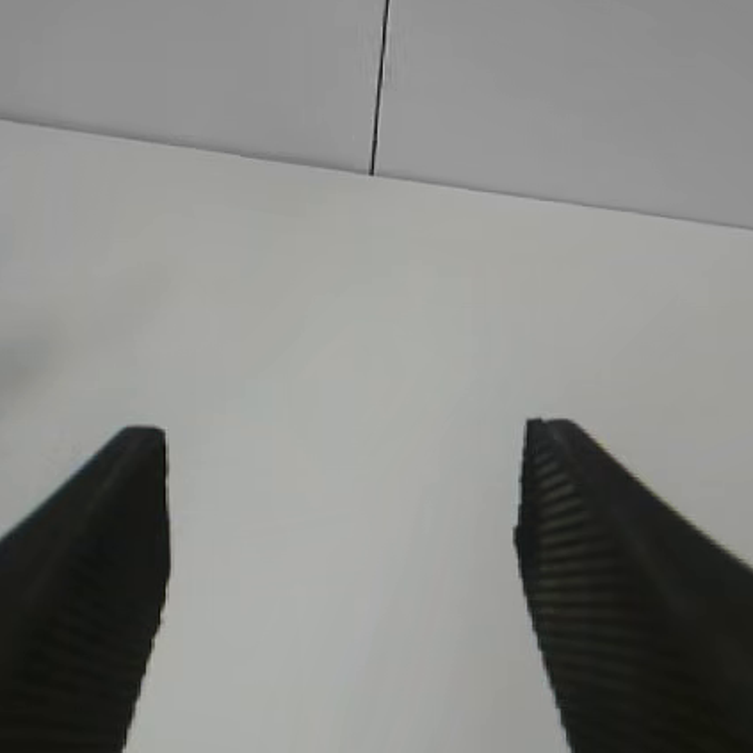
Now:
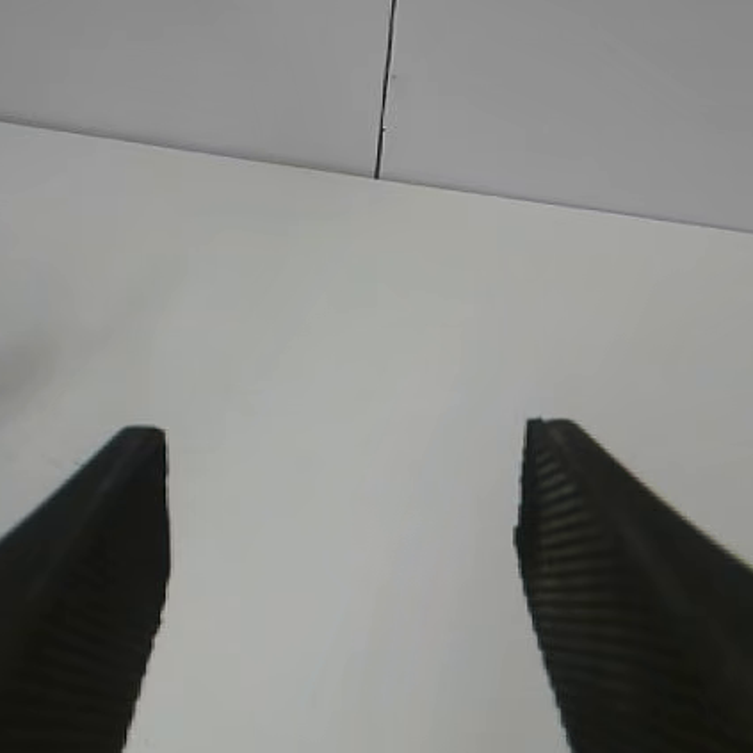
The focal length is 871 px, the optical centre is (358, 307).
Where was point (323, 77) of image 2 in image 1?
[318, 74]
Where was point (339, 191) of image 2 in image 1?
[334, 188]
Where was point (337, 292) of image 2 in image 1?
[333, 289]
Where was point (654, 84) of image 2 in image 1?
[648, 80]
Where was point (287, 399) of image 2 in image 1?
[283, 395]
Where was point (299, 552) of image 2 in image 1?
[296, 548]
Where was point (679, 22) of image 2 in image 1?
[673, 18]
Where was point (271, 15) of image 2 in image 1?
[266, 11]
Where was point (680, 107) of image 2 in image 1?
[675, 103]
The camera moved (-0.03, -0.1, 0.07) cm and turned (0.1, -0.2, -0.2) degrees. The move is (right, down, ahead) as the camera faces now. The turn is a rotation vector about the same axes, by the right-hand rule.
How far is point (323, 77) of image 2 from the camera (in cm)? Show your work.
Same point in image 1: (318, 74)
Lens distortion: small
With the camera's turn undone = (318, 74) rotated by (-0.1, 0.2, 0.2) degrees = (322, 76)
Disparity in x = 322 - 323 = -1 px, too small to triangulate
Estimated depth ~ 68.9 cm
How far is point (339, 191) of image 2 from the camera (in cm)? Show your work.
Same point in image 1: (334, 188)
Lens distortion: small
With the camera's turn undone = (334, 188) rotated by (-0.1, 0.2, 0.2) degrees = (337, 189)
Disparity in x = 337 - 339 = -2 px, too small to triangulate
Estimated depth ~ 71.9 cm
